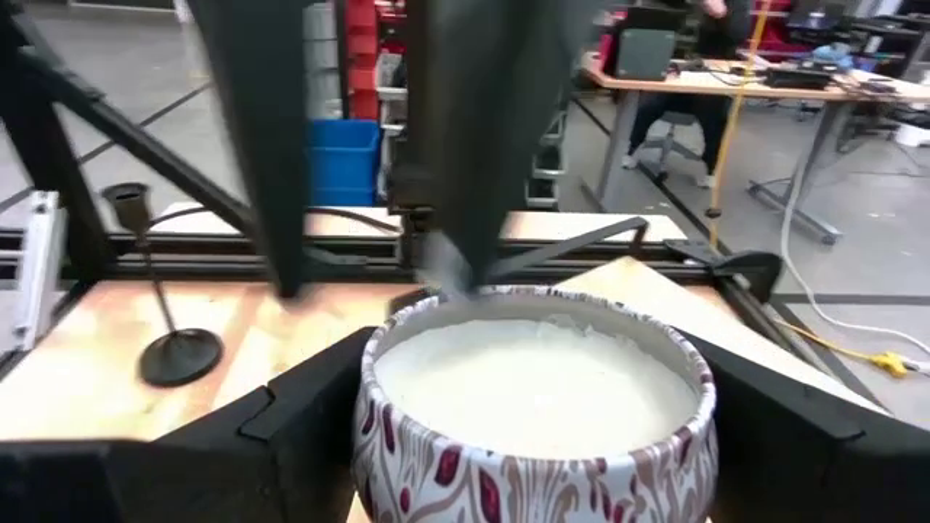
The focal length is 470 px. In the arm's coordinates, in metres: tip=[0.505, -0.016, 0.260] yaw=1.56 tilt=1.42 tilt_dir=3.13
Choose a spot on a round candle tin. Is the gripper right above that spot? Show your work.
Round candle tin: at (535, 392)
Spot straight below the gripper: (512, 345)
Gap right in the image ≈ 0.001 m
Gap up in the image ≈ -0.023 m
Image right, in the arm's axes = (cos(yaw), sin(yaw)) = (cos(1.56), sin(1.56)) = (0.011, 1.000)
Image up, in the arm's axes = (-sin(yaw), cos(yaw)) = (-1.000, 0.011)
Move = gap right × image right + gap up × image up = 0.001 × (0.011, 1.000) + (-0.023) × (-1.000, 0.011) = (0.023, 0.001) m
Target = tip + move = (0.505, -0.016) + (0.023, 0.001) = (0.528, -0.015) m
Length of the move = √(0.023² + 0.001²) = 0.023 m
Lined up (within 0.02 m)? 0.023 ≥ 0.02, so no
